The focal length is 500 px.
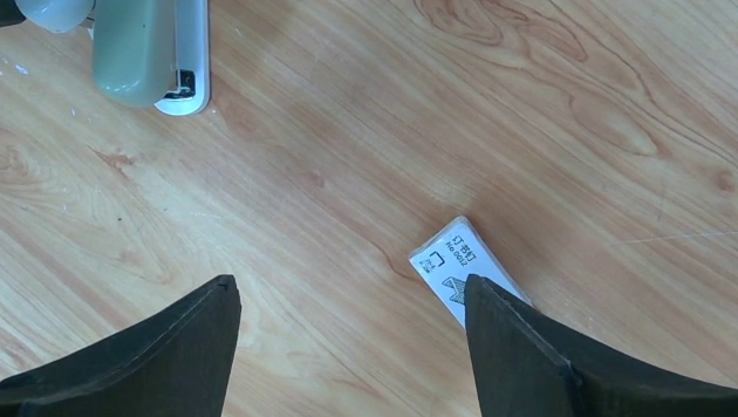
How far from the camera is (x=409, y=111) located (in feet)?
0.790

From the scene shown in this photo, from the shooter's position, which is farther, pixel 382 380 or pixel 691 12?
pixel 382 380

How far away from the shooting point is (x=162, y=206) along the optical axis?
0.875ft

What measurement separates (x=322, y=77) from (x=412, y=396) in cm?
16.7

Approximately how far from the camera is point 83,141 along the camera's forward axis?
26.9 cm

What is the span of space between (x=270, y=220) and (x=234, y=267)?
1.30 inches

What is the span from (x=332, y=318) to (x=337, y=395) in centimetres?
4.3

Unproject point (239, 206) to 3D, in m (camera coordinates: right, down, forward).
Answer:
(-0.067, -0.001, 0.260)

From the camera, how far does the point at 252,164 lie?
25.6cm

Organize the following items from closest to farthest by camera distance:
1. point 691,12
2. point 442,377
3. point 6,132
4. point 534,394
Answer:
point 534,394, point 691,12, point 442,377, point 6,132

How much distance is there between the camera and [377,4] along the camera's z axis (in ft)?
0.778

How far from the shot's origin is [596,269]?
236 millimetres

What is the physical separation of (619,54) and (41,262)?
0.321 metres

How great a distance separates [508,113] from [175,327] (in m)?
0.183

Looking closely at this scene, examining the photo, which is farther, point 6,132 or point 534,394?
point 6,132

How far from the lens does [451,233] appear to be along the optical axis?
0.738 feet

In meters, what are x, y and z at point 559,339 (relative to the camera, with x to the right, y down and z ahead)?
(0.036, 0.024, 0.094)

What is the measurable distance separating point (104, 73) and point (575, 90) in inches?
7.94

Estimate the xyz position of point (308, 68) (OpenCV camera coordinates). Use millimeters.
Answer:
(-29, -68, 246)

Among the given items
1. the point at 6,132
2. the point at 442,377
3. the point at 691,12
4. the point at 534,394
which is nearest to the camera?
the point at 534,394

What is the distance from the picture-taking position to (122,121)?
0.264m

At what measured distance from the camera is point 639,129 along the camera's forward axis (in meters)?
0.226
